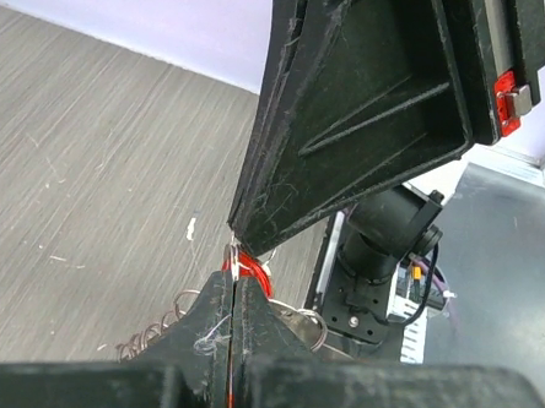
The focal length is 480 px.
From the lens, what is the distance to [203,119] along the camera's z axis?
2.229ft

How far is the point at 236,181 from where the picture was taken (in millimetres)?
617

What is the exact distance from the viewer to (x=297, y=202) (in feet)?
0.50

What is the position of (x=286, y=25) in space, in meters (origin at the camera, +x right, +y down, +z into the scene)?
(0.004, -0.055, 0.151)

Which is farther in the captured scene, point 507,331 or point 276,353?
point 507,331

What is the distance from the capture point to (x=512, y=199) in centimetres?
70.8

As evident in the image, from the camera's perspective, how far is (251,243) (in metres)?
0.15

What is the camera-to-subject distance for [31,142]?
586 millimetres

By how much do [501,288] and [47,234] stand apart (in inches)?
21.14

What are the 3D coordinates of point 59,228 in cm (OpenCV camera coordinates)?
(-23.7, 2.7, 51.7)

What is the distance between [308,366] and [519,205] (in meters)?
0.75

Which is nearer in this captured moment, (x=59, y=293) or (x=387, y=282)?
(x=59, y=293)

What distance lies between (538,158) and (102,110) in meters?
0.65

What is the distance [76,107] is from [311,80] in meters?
0.58

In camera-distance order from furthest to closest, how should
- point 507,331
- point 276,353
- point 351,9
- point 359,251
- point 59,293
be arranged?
point 507,331 → point 359,251 → point 59,293 → point 351,9 → point 276,353

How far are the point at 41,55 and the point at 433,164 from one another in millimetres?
697

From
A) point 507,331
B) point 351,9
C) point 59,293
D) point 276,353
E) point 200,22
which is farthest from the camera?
point 200,22

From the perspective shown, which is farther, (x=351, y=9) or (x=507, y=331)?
(x=507, y=331)

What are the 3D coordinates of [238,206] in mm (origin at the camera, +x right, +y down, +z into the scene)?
(-11, 1, 157)

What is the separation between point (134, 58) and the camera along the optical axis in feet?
2.41

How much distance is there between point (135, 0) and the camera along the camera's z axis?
0.74 metres

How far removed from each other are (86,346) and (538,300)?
0.52 meters

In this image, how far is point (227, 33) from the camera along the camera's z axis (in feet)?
2.42
